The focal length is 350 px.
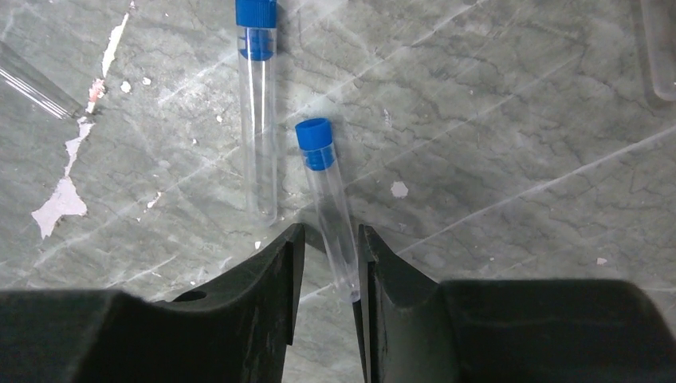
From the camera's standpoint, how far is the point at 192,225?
0.507ft

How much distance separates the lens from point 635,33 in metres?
0.113

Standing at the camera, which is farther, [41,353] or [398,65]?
[398,65]

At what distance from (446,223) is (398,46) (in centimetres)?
7.4

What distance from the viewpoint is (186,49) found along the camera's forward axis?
122mm

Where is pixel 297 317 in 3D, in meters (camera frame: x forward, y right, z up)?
(0.177, -0.024, -0.065)

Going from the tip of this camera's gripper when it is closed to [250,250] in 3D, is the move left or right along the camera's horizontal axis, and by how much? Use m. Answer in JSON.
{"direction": "left", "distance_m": 0.037}

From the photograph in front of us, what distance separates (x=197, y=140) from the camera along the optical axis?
0.137m

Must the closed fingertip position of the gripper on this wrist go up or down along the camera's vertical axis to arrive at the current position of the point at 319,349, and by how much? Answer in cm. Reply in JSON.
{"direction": "down", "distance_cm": 6.7}

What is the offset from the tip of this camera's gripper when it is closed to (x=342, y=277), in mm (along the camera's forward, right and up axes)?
(13, 5, -22)

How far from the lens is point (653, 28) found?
11.1cm

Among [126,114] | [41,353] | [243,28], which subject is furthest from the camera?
[126,114]

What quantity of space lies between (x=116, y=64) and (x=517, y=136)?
0.151 meters

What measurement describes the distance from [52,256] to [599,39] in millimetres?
248

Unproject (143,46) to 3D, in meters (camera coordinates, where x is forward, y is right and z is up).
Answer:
(0.122, -0.071, 0.051)

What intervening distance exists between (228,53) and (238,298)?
0.089 m

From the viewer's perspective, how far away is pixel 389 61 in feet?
0.394

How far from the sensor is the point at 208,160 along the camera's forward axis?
0.460 ft

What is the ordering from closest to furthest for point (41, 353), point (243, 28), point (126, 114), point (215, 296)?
point (41, 353) → point (215, 296) → point (243, 28) → point (126, 114)

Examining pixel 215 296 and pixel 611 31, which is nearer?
pixel 215 296

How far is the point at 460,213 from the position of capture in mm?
145

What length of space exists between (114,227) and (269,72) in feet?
0.343

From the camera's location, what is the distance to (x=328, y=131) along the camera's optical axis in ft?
0.419

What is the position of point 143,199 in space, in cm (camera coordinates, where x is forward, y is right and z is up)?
(15.0, -8.8, -0.4)

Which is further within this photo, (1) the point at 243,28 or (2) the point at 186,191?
(2) the point at 186,191

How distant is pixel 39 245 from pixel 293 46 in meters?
0.156

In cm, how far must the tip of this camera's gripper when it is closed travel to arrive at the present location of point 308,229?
1.1
